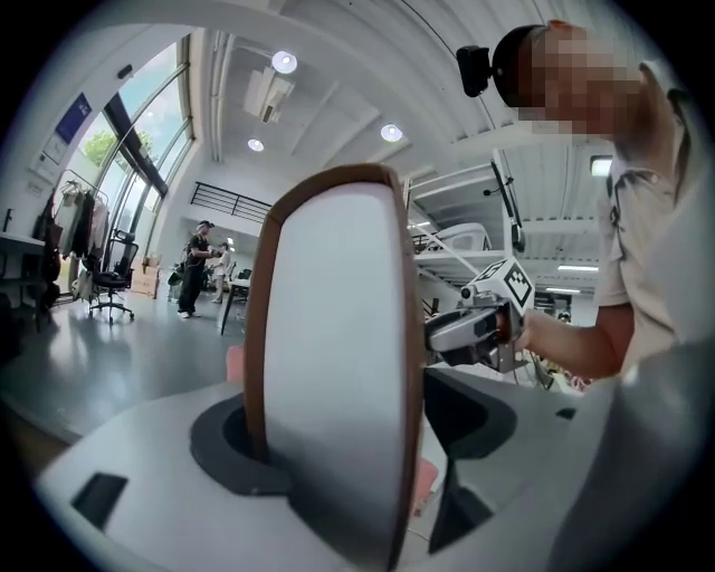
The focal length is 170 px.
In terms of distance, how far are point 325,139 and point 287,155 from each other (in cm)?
196.4

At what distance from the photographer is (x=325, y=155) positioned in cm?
530.0

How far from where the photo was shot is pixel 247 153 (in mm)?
4519

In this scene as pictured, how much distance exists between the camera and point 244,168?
462.5 centimetres

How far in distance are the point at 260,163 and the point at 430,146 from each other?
256.42 inches

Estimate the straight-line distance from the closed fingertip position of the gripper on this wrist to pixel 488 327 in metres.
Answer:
0.166

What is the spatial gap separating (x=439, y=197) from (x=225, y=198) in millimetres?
6676

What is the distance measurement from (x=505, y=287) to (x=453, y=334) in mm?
113

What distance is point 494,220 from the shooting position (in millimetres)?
967

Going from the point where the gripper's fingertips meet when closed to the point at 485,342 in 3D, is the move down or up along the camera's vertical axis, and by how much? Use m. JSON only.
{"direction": "down", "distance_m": 0.026}

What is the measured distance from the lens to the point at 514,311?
0.181m

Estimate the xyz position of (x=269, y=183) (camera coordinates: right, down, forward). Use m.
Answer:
(-3.328, -3.806, 5.272)

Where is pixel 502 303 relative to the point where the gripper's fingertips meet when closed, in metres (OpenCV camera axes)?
(0.177, -0.031, 0.070)

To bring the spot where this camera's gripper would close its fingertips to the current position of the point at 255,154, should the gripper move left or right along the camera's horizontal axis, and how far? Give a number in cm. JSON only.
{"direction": "left", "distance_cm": 384.3}

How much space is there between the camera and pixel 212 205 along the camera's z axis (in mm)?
4275

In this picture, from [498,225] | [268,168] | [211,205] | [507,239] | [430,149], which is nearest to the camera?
[507,239]

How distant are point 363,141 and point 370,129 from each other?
573 millimetres

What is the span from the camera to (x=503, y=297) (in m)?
0.193

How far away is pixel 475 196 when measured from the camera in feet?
2.640

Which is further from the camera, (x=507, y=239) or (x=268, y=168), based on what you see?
(x=268, y=168)

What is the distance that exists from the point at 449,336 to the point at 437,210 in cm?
119.0

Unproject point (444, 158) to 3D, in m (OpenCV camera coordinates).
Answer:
(0.851, -1.294, 1.356)

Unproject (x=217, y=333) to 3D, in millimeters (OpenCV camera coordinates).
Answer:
(-2050, 685, 1964)

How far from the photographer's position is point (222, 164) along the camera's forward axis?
4172mm

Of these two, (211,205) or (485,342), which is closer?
(485,342)

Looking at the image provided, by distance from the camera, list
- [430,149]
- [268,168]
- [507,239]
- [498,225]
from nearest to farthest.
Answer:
[507,239] → [498,225] → [430,149] → [268,168]

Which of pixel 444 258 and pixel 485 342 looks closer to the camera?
pixel 485 342
